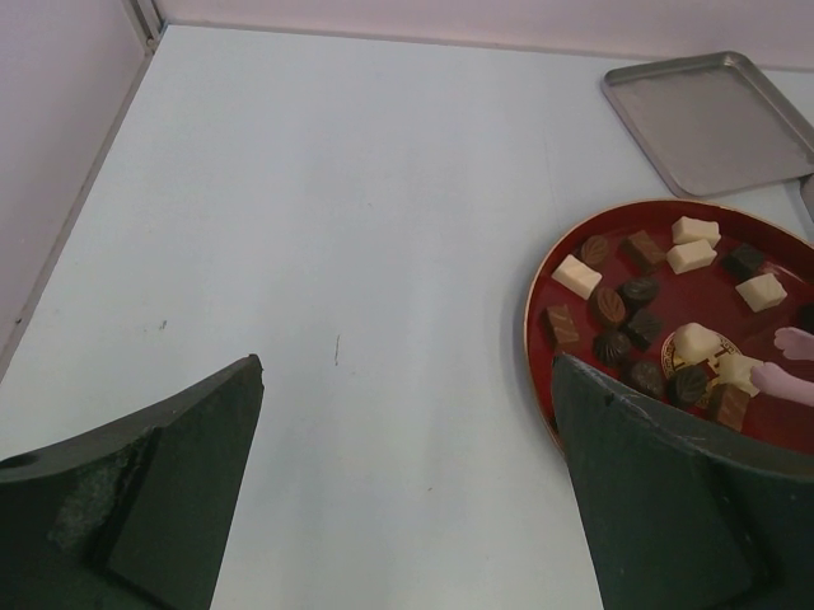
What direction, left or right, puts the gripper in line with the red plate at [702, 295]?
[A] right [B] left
A
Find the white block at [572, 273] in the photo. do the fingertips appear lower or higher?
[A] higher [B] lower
B
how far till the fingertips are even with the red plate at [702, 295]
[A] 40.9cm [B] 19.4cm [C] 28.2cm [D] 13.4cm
B
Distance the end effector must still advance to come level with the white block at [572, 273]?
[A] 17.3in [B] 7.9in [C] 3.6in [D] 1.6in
B
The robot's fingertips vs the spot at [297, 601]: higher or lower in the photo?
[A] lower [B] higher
B
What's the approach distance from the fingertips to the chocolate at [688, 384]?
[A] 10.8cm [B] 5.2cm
A
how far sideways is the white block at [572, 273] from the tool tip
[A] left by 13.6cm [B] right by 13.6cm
B
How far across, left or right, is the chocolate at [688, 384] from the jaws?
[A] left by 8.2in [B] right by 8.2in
B
